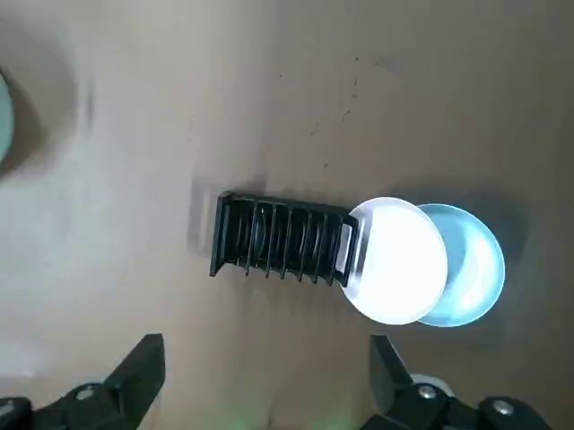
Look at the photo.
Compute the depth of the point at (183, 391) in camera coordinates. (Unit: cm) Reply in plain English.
Along the camera's viewing axis, the point at (183, 391) is 61.5 cm out.
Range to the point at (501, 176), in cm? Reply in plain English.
Looking through the camera, the point at (501, 176) is about 57.5 cm away.
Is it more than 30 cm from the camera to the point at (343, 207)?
yes
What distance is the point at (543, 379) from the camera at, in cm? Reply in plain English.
Judging by eye, the point at (543, 379) is 63.8 cm from the camera.
